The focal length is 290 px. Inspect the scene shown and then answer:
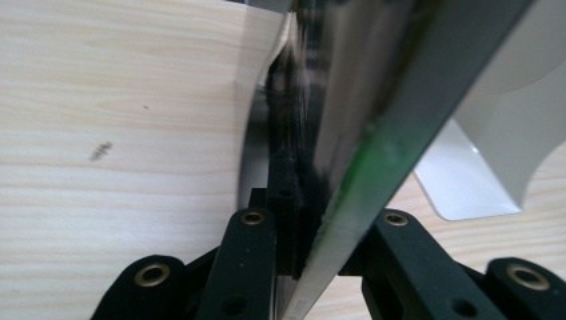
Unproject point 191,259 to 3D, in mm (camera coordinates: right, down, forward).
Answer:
(-47, 51, 150)

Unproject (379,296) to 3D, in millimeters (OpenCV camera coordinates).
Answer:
(24, 34, 71)

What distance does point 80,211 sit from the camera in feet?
0.493

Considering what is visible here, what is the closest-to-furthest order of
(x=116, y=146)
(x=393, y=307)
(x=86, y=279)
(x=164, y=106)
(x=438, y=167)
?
(x=393, y=307)
(x=86, y=279)
(x=116, y=146)
(x=164, y=106)
(x=438, y=167)

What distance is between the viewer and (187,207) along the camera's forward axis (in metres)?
0.166

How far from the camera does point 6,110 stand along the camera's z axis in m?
0.175

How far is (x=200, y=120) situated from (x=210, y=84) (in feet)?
0.136

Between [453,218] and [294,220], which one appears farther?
[453,218]

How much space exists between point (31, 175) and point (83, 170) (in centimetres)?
2.4

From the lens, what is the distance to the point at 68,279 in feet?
0.430

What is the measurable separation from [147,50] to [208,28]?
0.069m

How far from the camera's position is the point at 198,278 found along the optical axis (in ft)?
0.220

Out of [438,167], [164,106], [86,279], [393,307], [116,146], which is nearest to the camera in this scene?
[393,307]

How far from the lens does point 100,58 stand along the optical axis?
22.1cm

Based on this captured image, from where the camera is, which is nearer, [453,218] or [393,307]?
[393,307]

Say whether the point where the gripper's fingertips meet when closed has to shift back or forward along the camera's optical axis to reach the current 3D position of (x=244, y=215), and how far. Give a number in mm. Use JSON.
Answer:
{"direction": "back", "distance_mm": 37}

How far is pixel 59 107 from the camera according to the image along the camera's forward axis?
18.5 centimetres

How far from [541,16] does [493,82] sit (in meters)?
0.039

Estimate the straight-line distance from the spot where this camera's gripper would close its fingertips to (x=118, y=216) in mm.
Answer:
108

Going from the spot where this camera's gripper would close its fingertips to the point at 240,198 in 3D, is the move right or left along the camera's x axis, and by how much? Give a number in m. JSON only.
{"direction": "left", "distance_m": 0.036}

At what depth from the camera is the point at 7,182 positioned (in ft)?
0.492

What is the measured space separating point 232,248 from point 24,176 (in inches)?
6.16

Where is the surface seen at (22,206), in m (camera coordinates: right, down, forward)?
(-0.131, 0.023, 0.145)

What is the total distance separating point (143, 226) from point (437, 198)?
20.4 cm

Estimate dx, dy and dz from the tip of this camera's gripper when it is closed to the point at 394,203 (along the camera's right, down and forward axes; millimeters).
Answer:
(71, 24, 95)

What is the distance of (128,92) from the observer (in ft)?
0.683

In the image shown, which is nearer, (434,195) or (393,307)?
(393,307)
